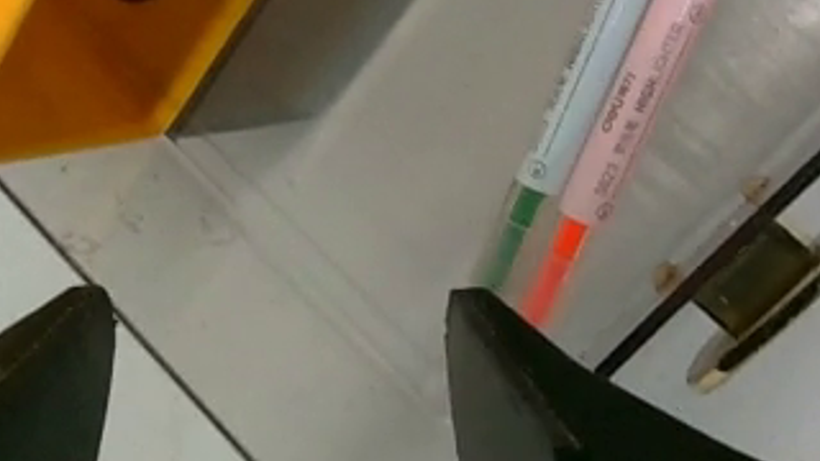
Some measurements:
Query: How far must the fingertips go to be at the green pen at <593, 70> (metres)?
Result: 0.080m
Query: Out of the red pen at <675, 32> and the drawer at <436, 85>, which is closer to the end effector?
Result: The red pen
